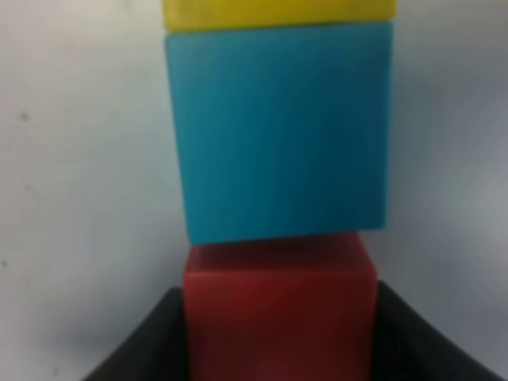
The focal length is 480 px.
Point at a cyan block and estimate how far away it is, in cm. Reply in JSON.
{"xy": [281, 109], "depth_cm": 9.2}
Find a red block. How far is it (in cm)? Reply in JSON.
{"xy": [281, 309], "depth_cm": 10.6}
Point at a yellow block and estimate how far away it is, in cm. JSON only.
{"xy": [186, 15], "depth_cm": 8.7}
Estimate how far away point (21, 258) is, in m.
0.13
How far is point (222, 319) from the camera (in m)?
0.11
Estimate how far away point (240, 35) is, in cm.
8.8
